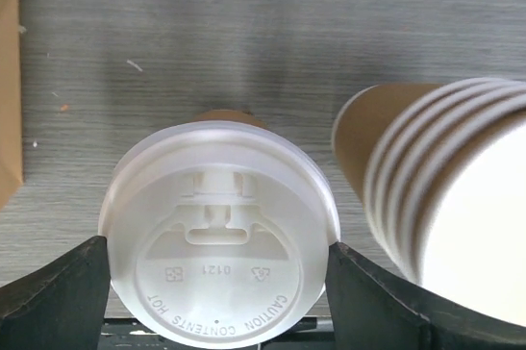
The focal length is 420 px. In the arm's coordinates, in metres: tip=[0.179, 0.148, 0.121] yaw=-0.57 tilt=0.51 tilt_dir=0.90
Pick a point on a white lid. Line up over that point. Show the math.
White lid: at (218, 220)
Spot straight below the gripper: (218, 251)
Offset right in the picture ≈ 0.000 m
Offset up in the picture ≈ 0.017 m
Picture right, in the arm's axes = (cos(yaw), sin(yaw)) = (cos(-0.57), sin(-0.57)) = (0.842, -0.540)
Picture up, in the arm's axes = (-sin(yaw), cos(yaw)) = (0.540, 0.842)
Move = offset right × picture right + offset up × picture up = 0.000 × (0.842, -0.540) + 0.017 × (0.540, 0.842) = (0.009, 0.014) m
New position = tip + move = (0.179, 0.148) + (0.009, 0.014) = (0.188, 0.162) m
Length of the move = √(0.009² + 0.014²) = 0.017 m
Already lined up (within 0.02 m)? 0.017 < 0.02, so yes
